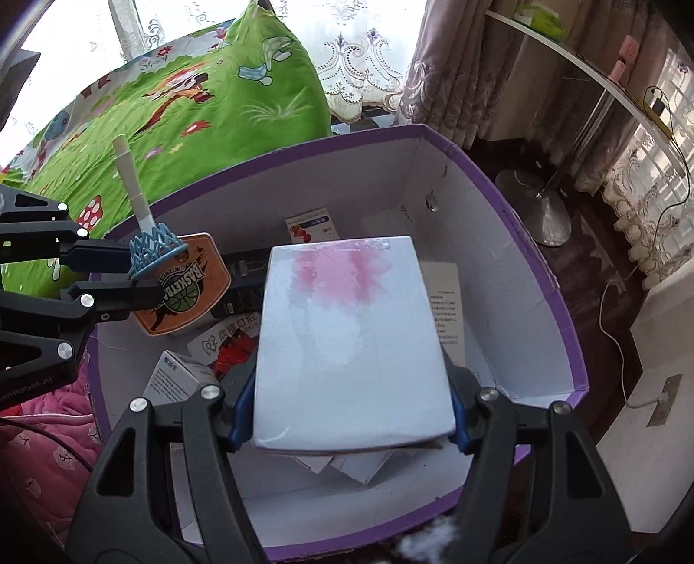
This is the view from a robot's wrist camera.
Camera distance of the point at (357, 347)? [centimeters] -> 8.8 cm
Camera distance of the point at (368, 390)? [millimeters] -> 79 mm
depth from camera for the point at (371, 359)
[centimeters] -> 8.6 cm
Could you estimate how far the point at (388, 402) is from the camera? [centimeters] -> 7.6 cm
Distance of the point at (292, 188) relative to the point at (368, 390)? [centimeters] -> 17.6 cm
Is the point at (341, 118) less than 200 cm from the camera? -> yes
